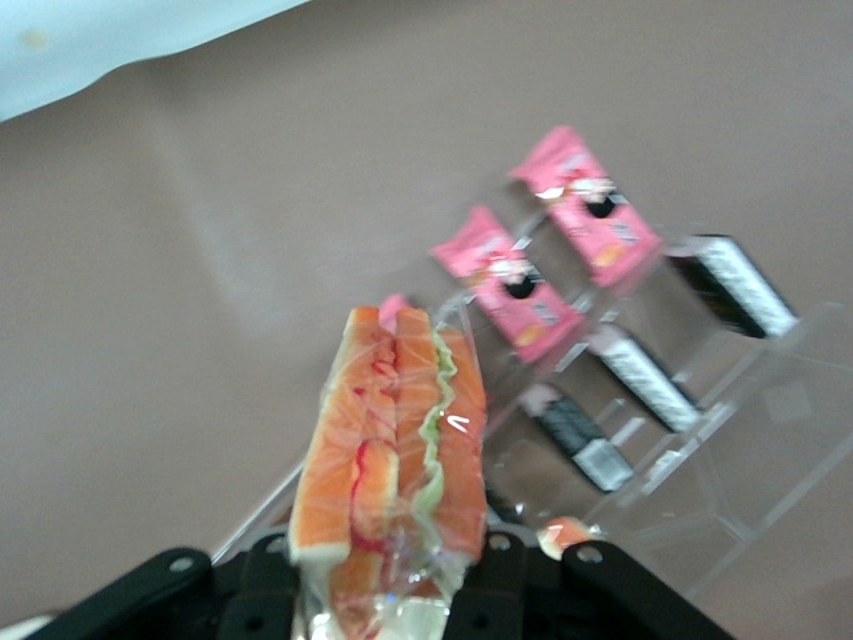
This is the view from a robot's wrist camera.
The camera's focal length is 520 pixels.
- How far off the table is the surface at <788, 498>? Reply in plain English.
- Measured up from the table, the surface at <788, 498> is at 0.0cm.
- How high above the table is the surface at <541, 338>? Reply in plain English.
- Measured up from the table, the surface at <541, 338> is at 6.2cm.
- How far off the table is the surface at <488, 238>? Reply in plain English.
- The surface at <488, 238> is 6.6cm above the table.
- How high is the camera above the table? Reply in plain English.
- The lens's height over the table is 47.4cm.
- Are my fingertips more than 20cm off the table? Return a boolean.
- True.
